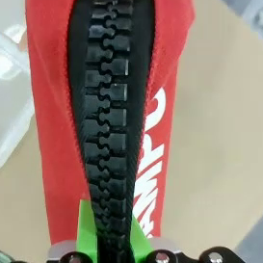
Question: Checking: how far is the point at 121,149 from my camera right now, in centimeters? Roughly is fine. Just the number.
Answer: 10

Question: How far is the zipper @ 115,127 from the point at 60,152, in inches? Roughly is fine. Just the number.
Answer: 2

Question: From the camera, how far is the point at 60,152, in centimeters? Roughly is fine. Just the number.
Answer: 15

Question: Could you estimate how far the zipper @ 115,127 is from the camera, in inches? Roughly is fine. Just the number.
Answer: 4

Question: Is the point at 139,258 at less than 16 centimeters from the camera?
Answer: yes

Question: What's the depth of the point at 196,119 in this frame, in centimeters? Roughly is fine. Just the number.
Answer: 60

